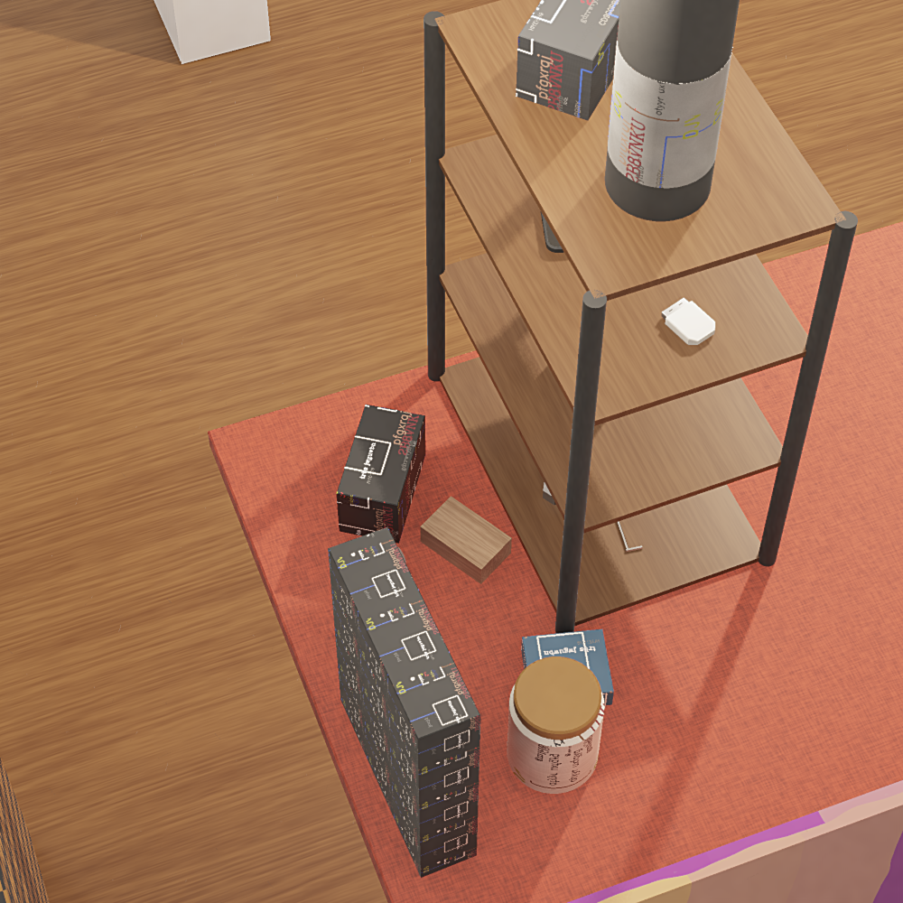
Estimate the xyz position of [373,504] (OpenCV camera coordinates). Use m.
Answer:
(-0.078, 0.053, 2.073)

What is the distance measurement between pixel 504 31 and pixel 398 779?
2.183ft

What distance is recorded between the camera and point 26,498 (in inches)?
121.54

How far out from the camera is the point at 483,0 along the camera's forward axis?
3709 millimetres

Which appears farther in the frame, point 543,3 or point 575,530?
point 575,530

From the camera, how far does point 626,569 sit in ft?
6.875

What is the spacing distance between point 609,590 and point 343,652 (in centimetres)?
31.7

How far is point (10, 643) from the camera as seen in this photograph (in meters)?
2.943

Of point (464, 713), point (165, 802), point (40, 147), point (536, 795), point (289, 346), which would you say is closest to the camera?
point (464, 713)

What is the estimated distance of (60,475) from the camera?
3111mm

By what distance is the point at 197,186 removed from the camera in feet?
11.315

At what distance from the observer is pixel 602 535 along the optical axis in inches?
83.42

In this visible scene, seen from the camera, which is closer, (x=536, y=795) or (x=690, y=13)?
(x=690, y=13)

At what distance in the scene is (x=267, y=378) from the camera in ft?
10.554

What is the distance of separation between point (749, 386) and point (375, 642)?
0.671 meters

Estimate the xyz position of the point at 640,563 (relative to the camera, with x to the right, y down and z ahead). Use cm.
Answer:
(19.1, 11.3, 210.0)

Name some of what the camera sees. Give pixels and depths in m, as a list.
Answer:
- jar (554, 725): 1.867 m

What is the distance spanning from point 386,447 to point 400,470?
3.2cm
